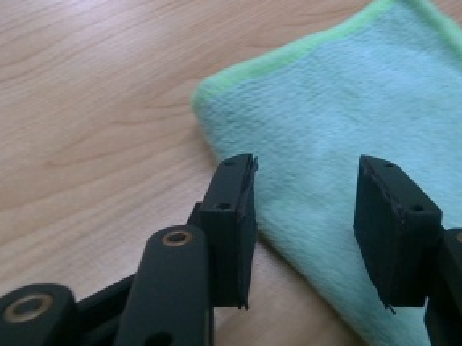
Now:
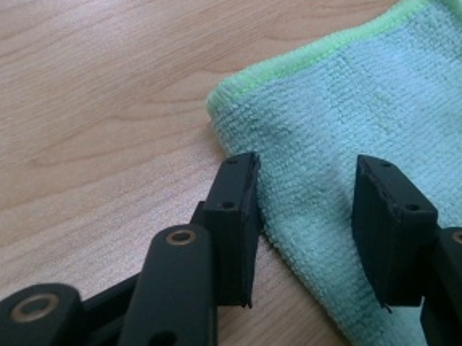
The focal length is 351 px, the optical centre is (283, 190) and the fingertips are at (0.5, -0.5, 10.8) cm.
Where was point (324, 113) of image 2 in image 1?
[297, 106]
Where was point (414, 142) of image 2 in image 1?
[381, 129]
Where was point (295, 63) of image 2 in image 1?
[269, 64]
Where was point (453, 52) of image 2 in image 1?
[419, 45]
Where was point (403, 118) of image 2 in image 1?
[370, 109]
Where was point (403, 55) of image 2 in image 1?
[372, 51]
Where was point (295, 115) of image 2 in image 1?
[267, 109]
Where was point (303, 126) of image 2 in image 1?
[274, 119]
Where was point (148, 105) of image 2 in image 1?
[146, 110]
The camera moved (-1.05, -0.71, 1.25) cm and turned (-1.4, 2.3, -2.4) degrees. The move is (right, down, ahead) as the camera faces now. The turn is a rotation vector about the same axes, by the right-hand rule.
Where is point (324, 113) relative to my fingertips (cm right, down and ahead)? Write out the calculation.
In image 1: (297, 106)
Lens distortion: small
With the camera's turn undone = (297, 106) rotated by (1.4, -2.3, 2.4) degrees = (287, 97)
Parallax in x = 287 - 324 = -37 px
Pixels from centre = 287 - 283 = 4 px
Depth = (focal length * move right - pixels from centre * move ahead) / parallax = (351 * (-1.05) - 4 * 1.25) / (-37) = (-368.55 - 5) / (-37) = -373.55 / (-37) = 10.1 cm
Right of the camera = (x - centre x) * depth / focal length = (324 - 283) * 10.1 / 351 = 1.2 cm
Down from the camera = (y - centre y) * depth / focal length = (113 - 190) * 10.1 / 351 = -2.2 cm
Offset = (right, down, depth) - fingertips = (1.2, -2.2, 10.1) - (0.5, -0.5, 10.8) = (0.7, -1.7, -0.7) cm
Between the fingers? no
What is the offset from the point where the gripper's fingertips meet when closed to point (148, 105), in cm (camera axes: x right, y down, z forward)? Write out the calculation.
In image 1: (146, 110)
Lens distortion: small
With the camera's turn undone = (146, 110) rotated by (1.4, -2.3, 2.4) degrees = (132, 93)
Parallax in x = 132 - 148 = -16 px
Pixels from centre = 132 - 283 = -151 px
Depth = (focal length * move right - pixels from centre * move ahead) / parallax = (351 * (-1.05) - (-151) * 1.25) / (-16) = (-368.55 - (-188.75)) / (-16) = -179.8 / (-16) = 11.2 cm
Right of the camera = (x - centre x) * depth / focal length = (148 - 283) * 11.2 / 351 = -4.3 cm
Down from the camera = (y - centre y) * depth / focal length = (105 - 190) * 11.2 / 351 = -2.7 cm
Offset = (right, down, depth) - fingertips = (-4.3, -2.7, 11.2) - (0.5, -0.5, 10.8) = (-4.8, -2.2, 0.4) cm
Between the fingers? no
